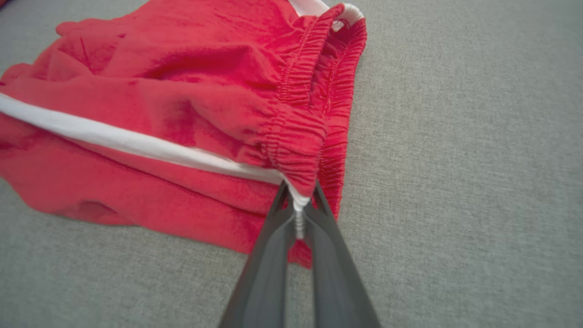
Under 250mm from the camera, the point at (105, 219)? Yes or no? yes
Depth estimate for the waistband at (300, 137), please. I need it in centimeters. 8.8cm
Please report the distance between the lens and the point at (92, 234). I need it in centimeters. 12.5cm
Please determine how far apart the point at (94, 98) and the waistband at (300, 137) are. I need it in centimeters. 12.2cm
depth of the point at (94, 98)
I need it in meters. 0.121m
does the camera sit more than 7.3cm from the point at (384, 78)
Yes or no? yes
